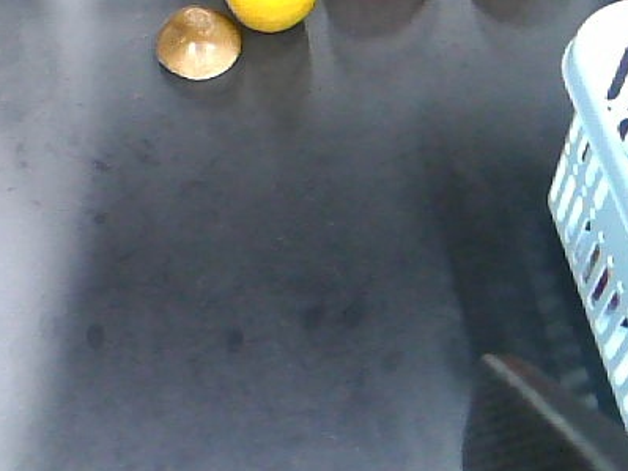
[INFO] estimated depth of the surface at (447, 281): 522 millimetres.
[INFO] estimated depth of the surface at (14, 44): 638 millimetres.
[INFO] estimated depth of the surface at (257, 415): 466 millimetres.
